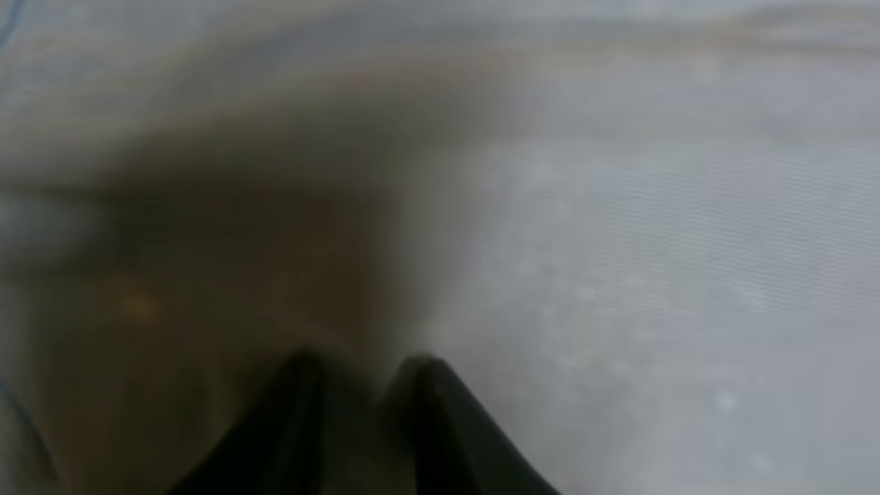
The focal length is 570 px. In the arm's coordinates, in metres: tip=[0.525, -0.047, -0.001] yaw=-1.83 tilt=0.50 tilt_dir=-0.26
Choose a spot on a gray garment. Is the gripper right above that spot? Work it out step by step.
Gray garment: at (484, 114)
Spot straight below the gripper: (367, 377)
Gap right in the picture ≈ 0.020 m
Gap up in the picture ≈ 0.045 m
Picture right, in the arm's axes = (cos(yaw), sin(yaw)) = (cos(-1.83), sin(-1.83)) = (-0.256, -0.967)
Picture up, in the arm's axes = (-sin(yaw), cos(yaw)) = (0.967, -0.256)
Move = gap right * picture right + gap up * picture up = 0.020 * (-0.256, -0.967) + 0.045 * (0.967, -0.256) = (0.038, -0.031) m
Target = tip + move = (0.525, -0.047) + (0.038, -0.031) = (0.563, -0.078) m
Distance to move = sqrt(0.038^2 + (-0.031)^2) = 0.049 m
Lined up (within 0.02 m)? 0.049 >= 0.02, so no
